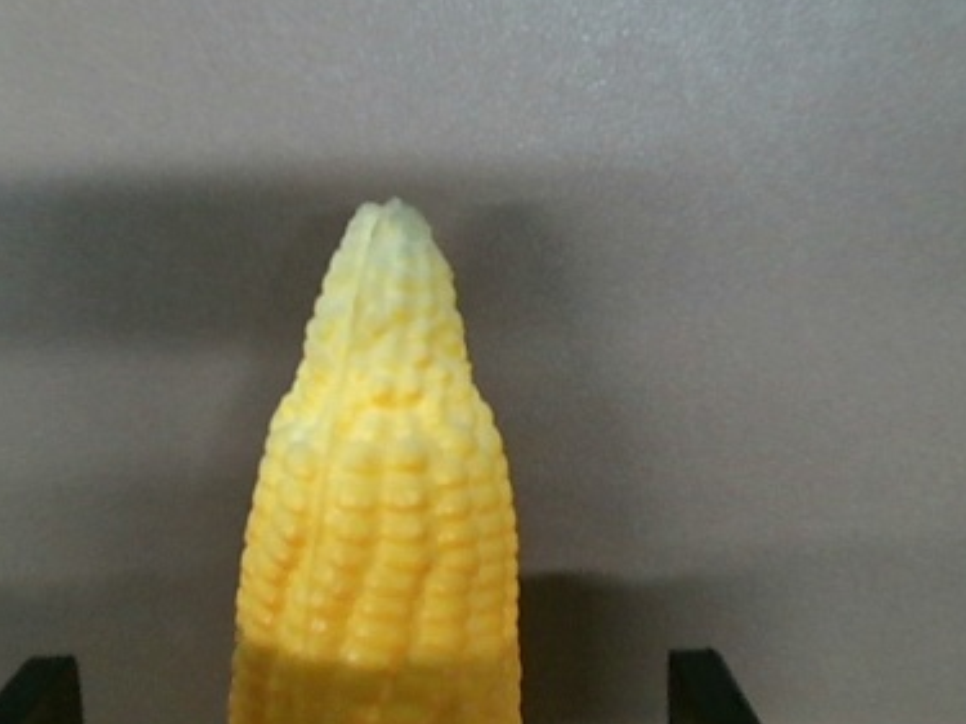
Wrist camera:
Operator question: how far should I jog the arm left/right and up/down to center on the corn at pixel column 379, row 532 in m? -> The offset is 0.002 m to the right and 0.032 m up.
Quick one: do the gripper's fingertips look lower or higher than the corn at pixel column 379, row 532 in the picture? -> In the picture, the gripper's fingertips appear lower than the corn at pixel column 379, row 532.
